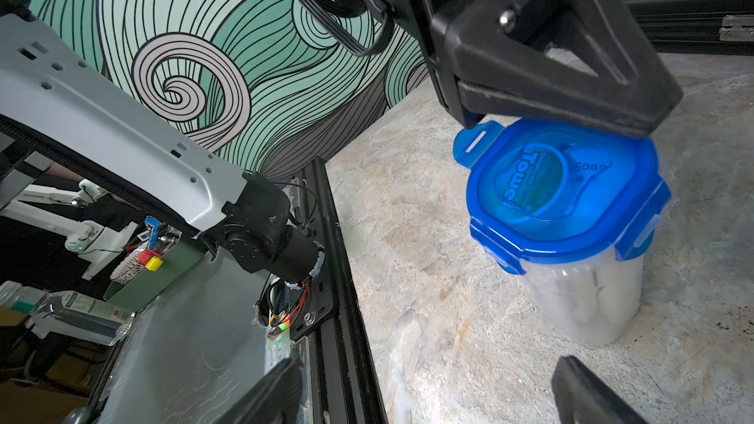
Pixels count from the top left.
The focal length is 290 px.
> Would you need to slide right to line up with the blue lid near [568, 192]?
yes
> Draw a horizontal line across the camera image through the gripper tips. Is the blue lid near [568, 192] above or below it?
above
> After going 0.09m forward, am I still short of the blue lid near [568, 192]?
no
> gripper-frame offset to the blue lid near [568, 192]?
0.068m right, 0.032m up and 0.064m forward
